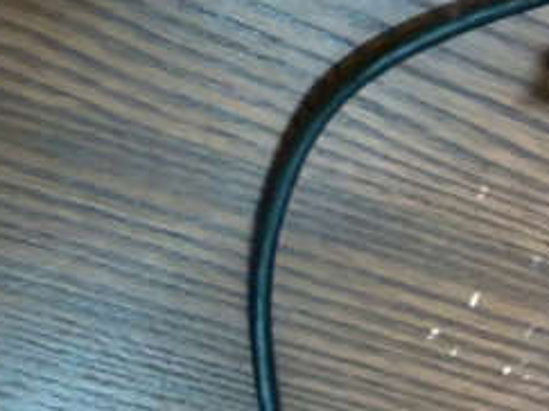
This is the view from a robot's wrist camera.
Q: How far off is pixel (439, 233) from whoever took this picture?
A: 152mm.
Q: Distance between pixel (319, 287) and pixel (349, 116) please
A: 34mm.
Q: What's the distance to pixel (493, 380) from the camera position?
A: 164mm.
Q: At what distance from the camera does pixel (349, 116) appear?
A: 141mm.
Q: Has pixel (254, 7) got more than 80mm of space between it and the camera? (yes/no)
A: Yes.
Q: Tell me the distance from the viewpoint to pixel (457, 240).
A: 153mm.
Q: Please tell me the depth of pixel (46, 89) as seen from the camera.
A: 128mm.
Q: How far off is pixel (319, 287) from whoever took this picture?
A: 149mm.
